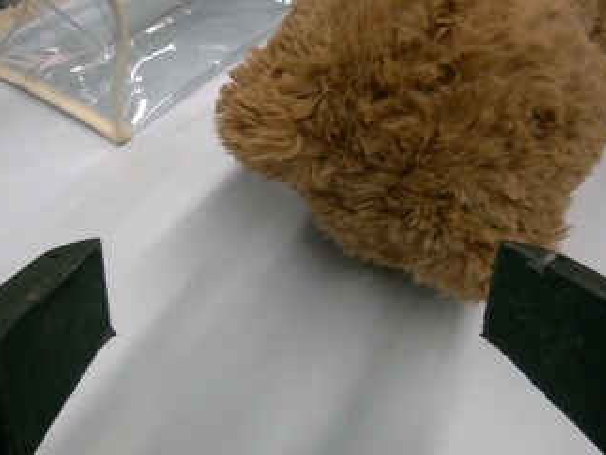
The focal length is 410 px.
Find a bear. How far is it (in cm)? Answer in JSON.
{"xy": [427, 143], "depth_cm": 13.2}
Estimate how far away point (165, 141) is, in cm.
28.4
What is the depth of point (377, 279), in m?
0.212
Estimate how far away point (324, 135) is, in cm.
14.8
